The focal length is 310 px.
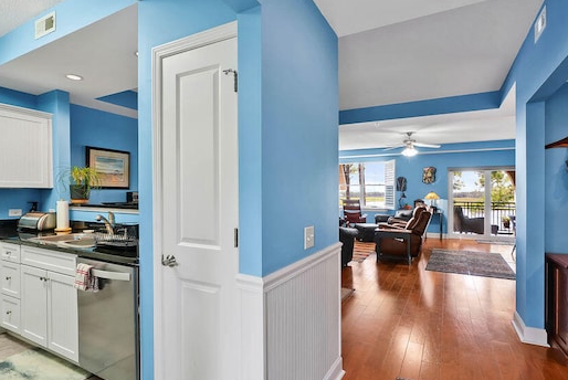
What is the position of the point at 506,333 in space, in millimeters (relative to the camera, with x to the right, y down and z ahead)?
(2082, 1349, 3030)

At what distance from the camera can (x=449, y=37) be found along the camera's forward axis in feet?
9.19

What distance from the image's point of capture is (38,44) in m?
2.44

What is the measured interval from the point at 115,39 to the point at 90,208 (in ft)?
5.30

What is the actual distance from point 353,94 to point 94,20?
10.4 ft

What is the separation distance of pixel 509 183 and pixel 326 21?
9.01 meters

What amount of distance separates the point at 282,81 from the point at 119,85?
2491 mm

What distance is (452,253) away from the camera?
6.94m

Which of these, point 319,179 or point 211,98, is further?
point 319,179

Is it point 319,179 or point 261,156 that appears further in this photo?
point 319,179

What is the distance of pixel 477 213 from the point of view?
9142 mm

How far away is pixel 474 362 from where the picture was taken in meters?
2.48

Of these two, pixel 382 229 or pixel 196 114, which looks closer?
pixel 196 114

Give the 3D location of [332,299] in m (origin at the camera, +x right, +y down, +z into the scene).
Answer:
(0.33, 0.77, 2.20)

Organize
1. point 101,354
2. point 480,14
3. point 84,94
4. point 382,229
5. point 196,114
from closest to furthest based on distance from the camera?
point 196,114 < point 101,354 < point 480,14 < point 84,94 < point 382,229

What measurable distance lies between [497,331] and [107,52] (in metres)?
4.29

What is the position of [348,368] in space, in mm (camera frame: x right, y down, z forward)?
(484, 1354, 2374)

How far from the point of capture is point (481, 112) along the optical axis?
4.55 meters

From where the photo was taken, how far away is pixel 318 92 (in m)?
2.01

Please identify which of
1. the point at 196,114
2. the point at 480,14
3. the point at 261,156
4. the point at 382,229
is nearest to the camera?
the point at 261,156

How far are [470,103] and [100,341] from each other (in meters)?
4.99

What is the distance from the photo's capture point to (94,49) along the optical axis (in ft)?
8.15

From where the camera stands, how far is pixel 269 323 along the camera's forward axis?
4.70 ft
